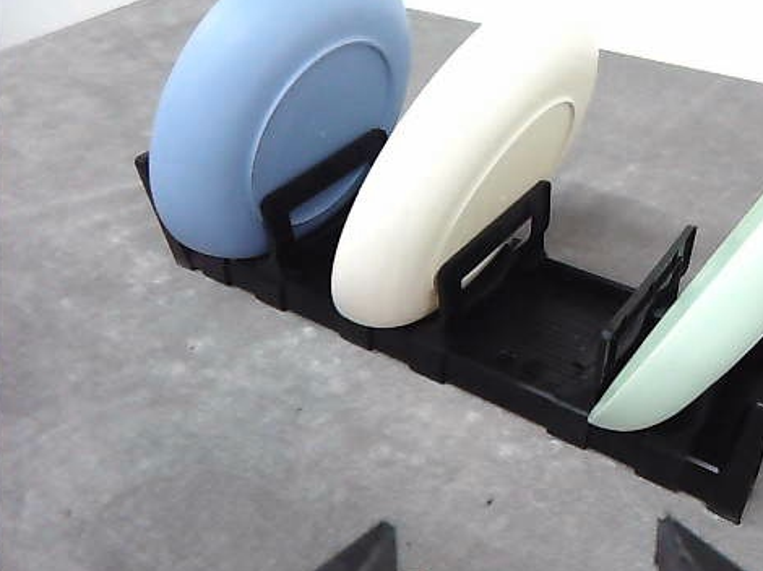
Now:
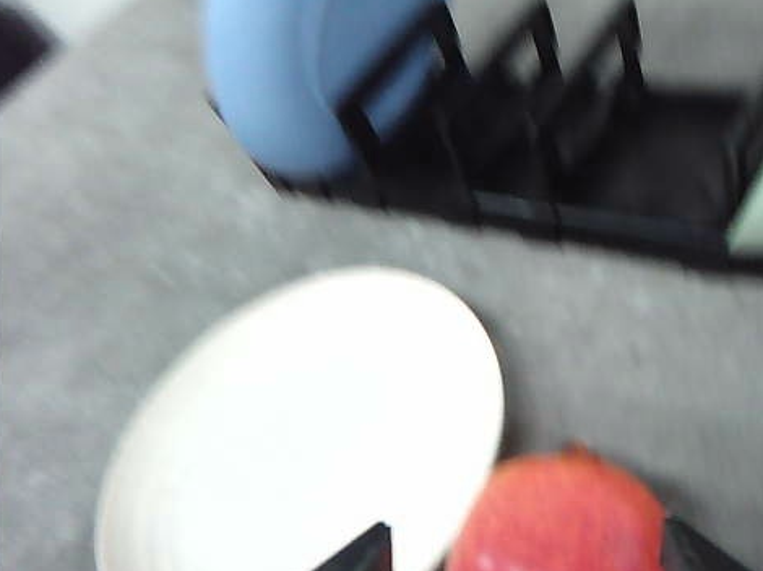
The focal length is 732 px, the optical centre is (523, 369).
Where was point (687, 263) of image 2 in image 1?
[551, 427]
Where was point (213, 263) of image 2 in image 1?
[87, 314]
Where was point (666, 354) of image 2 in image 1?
[517, 506]
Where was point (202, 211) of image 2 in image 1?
[89, 259]
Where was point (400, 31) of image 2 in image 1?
[341, 157]
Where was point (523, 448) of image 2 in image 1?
hidden
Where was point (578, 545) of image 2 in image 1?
out of view
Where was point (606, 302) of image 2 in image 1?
[473, 445]
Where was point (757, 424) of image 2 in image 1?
out of view
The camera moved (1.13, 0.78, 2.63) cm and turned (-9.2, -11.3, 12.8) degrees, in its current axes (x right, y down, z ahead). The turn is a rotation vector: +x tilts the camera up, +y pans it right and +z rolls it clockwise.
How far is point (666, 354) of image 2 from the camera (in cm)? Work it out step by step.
Same point in image 1: (517, 506)
Lens distortion: small
Without the rotation = (517, 506) rotated by (9.2, 11.3, -12.8) degrees = (679, 371)
Shift in y = 371 - 354 = 17 px
Pixels from centre = 371 - 369 = 2 px
Depth = (focal length · move down - pixels from centre · move ahead) / shift = (732 · 0.78 - 2 · 2.63) / 17 = (570.96 - 5.26) / 17 = 565.7 / 17 = 33.3 cm
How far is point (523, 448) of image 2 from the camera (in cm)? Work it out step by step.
Same point in image 1: hidden, so can't triangulate
Depth ≈ 32.5 cm
